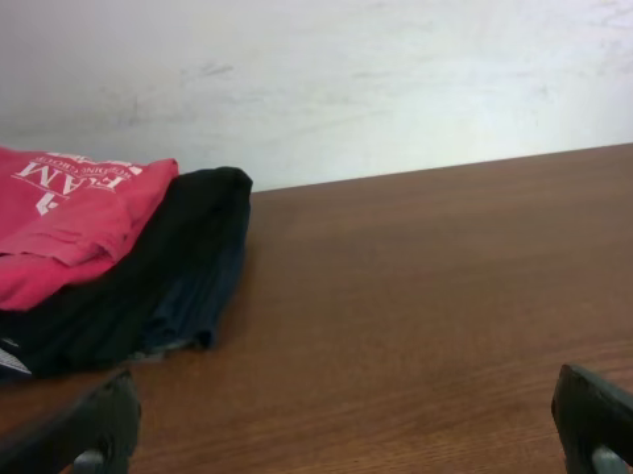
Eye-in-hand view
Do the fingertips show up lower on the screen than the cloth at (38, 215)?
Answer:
Yes.
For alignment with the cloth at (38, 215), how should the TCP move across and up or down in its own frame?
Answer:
Left 27.7 centimeters / down 7.6 centimeters.
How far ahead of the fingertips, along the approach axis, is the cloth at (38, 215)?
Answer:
About 27.6 centimeters.
